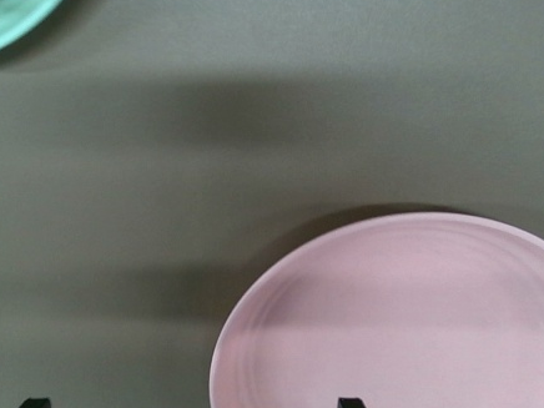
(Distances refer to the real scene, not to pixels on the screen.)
Can you estimate how far the point at [459, 344] is from the point at [423, 202]? Reply in plain English. They're about 8.3 centimeters apart.
I'm trying to tell which is farther from the camera, the point at [41, 16] or the point at [31, 391]. Reply in plain English. The point at [31, 391] is deeper.
does the camera sit more than 20 centimeters from the point at [449, 303]
Write 1 for yes and 0 for no. 1
what depth is the point at [351, 346] at
Reply in plain English. The point at [351, 346] sits about 26.2 centimeters away.
Please report the distance between the lens and the point at [423, 202]. Reply in plain English. Its depth is about 23.9 centimeters.
The point at [459, 344] is less than 50 centimeters from camera, true? Write 1 for yes and 0 for no. 1
quick q: the point at [413, 344] under 50 centimeters from the cam? Write 1 for yes and 0 for no. 1
